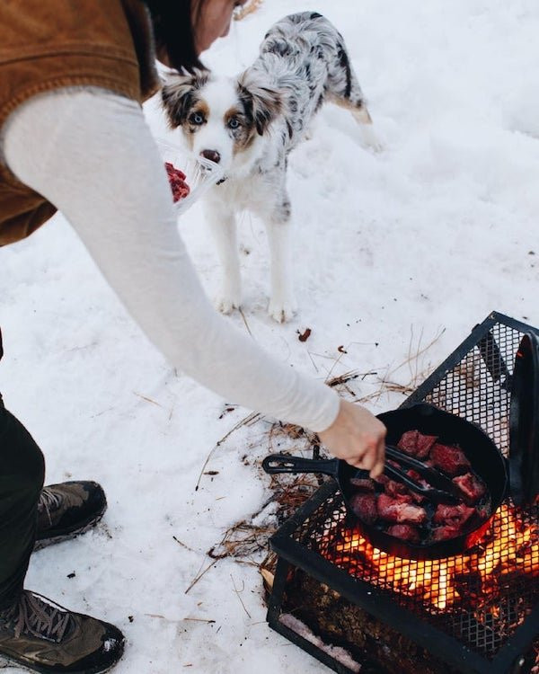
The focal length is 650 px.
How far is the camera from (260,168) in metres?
3.36

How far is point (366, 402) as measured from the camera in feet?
10.1

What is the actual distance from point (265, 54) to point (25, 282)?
1926 millimetres

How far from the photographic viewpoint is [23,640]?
87.6 inches

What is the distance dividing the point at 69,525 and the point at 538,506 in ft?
5.85

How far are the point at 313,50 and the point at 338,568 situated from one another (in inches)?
123

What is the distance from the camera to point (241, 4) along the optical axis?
135 cm

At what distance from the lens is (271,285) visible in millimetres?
3605

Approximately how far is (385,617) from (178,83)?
252cm

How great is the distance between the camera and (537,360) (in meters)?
1.67

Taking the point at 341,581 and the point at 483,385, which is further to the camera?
the point at 483,385

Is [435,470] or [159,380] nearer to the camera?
[435,470]

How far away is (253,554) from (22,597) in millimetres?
858

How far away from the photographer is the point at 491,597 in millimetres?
1914

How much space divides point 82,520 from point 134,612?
1.42ft

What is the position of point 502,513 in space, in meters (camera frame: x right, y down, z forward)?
(0.76, 0.58, 2.12)

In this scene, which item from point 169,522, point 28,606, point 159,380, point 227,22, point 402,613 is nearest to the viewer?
point 227,22

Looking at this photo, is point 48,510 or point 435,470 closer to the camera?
point 435,470

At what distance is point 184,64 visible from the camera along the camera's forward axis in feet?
4.29

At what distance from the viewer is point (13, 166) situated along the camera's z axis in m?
1.00

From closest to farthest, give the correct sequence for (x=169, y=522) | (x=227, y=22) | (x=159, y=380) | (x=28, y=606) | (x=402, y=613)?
(x=227, y=22) → (x=402, y=613) → (x=28, y=606) → (x=169, y=522) → (x=159, y=380)

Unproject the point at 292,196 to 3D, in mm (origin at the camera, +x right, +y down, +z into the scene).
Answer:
(148, -909, 4199)

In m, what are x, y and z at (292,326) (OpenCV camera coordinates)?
(0.12, -0.06, 3.54)
